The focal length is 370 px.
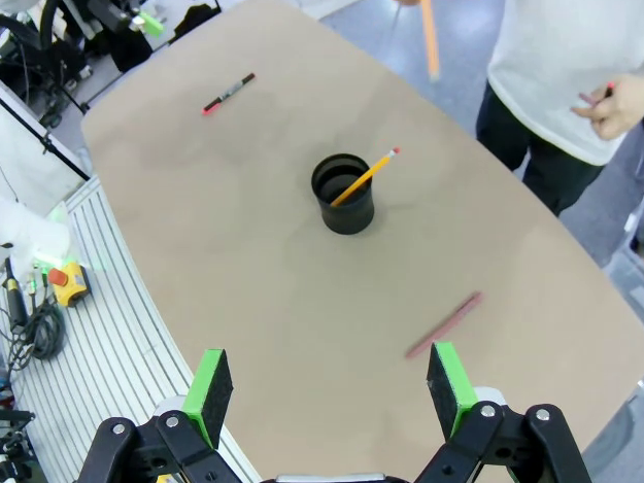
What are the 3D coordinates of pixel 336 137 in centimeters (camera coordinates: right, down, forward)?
(2.5, -18.2, 63.7)

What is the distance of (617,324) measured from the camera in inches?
17.41

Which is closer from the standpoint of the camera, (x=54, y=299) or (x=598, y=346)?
(x=598, y=346)

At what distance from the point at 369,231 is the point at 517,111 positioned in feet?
1.345

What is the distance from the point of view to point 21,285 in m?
0.810

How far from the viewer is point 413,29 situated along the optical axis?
2.008m

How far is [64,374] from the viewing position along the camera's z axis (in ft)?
2.341

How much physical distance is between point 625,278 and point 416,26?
6.017 ft

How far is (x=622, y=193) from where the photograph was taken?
4.587 feet

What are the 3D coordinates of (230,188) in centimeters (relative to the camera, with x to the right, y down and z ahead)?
(-16.0, -9.2, 63.5)

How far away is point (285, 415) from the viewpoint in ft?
1.606

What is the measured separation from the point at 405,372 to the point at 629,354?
14.56 inches

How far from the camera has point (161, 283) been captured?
0.595 m

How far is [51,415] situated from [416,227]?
946mm

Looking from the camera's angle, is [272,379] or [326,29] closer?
[272,379]

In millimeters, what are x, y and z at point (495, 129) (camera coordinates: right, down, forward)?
(412, -269, 801)

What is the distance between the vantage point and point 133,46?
1.626m

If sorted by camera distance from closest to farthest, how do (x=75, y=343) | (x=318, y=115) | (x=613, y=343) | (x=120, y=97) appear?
1. (x=613, y=343)
2. (x=318, y=115)
3. (x=75, y=343)
4. (x=120, y=97)

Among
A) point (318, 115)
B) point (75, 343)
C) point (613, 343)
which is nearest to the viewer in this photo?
point (613, 343)

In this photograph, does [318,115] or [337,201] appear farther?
[318,115]

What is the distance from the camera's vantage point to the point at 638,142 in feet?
4.819

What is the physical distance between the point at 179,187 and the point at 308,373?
15.94 inches

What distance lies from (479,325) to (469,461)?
1.511 feet
